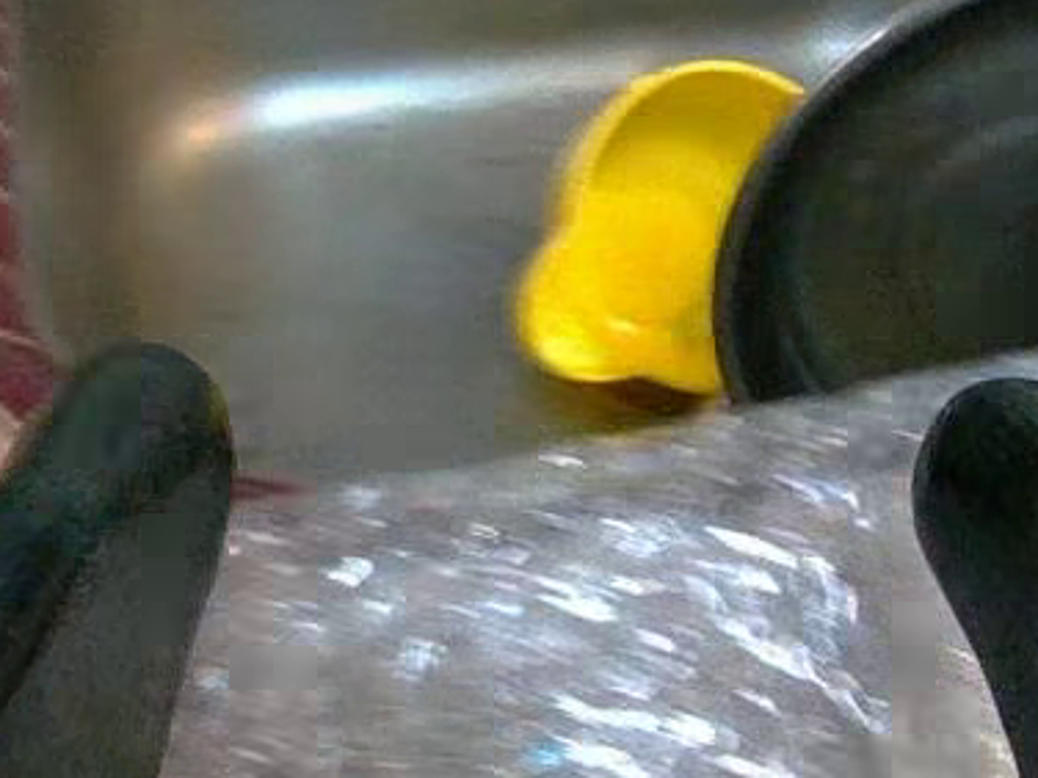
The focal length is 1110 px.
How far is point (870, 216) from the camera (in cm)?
26.3
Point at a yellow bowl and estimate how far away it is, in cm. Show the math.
Position in the image: (614, 304)
Opposite edges: (609, 380), (696, 61)
Apparent size = √((696 - 609)² + (380 - 61)²) = 331 px
True size ≈ 10.5 cm
Depth = focal length · true size / apparent size = 1110 · 10.5 / 331 = 35.2 cm
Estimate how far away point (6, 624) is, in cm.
6.5
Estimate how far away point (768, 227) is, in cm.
26.8
